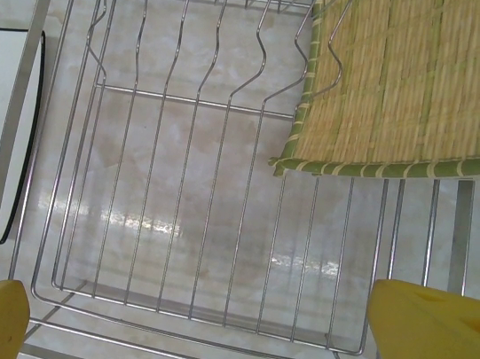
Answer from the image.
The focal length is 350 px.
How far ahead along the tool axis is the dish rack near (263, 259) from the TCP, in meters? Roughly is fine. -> 0.19 m
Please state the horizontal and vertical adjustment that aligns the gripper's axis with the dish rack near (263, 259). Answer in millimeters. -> right: 64 mm, down: 151 mm
